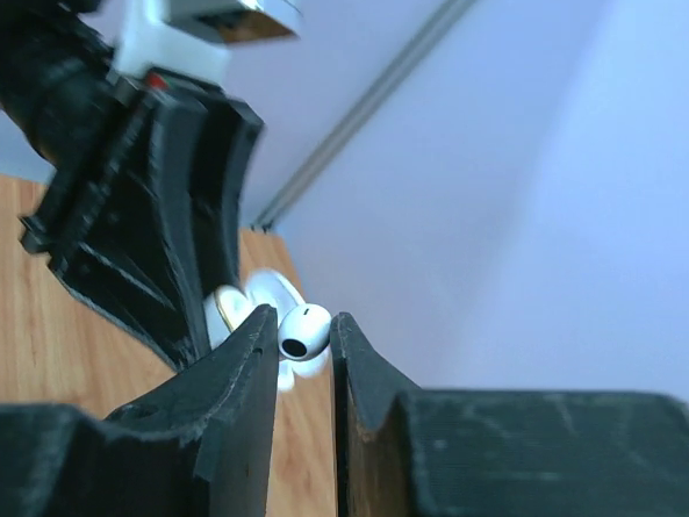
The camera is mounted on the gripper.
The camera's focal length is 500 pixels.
* **pixel (294,329) camera depth (mm):** 130
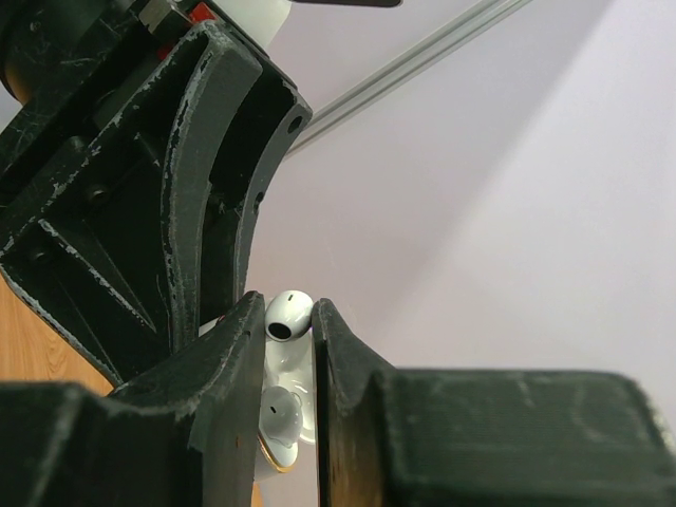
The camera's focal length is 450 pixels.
* **pixel (430,356) camera depth (mm):** 637
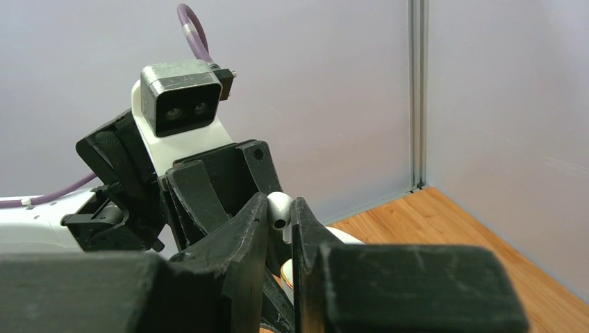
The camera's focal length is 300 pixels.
* **pixel (317,39) camera depth (mm):** 644
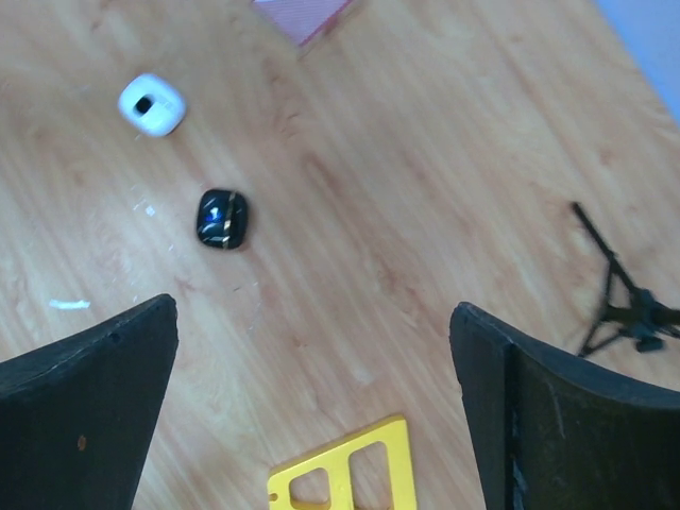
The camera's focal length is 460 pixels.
* **pixel (241,321) camera depth (mm):** 407
